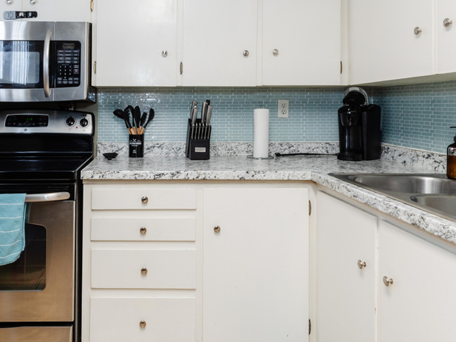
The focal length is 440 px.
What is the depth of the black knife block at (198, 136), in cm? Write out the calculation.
Edge pixels: (199, 119), (197, 159)
Real span ~ 21.6 cm
Apparent span = sqrt((199 - 197)**2 + (159 - 119)**2) = 40 px
Depth = focal length * real span / apparent span = 440 * 21.6 / 40 = 237.6 cm
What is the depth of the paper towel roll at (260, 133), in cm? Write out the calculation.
Edge pixels: (261, 107), (260, 158)
Real span ~ 27.3 cm
Apparent span = sqrt((261 - 260)**2 + (158 - 107)**2) = 51 px
Depth = focal length * real span / apparent span = 440 * 27.3 / 51 = 235.5 cm
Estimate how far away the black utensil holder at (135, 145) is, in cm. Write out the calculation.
Edge pixels: (136, 134), (136, 157)
Real span ~ 12.8 cm
Apparent span = 157 - 134 = 23 px
Depth = focal length * real span / apparent span = 440 * 12.8 / 23 = 244.9 cm
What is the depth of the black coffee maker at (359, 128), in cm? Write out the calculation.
Edge pixels: (357, 86), (357, 161)
Real span ~ 39.1 cm
Apparent span = 161 - 86 = 75 px
Depth = focal length * real span / apparent span = 440 * 39.1 / 75 = 229.4 cm
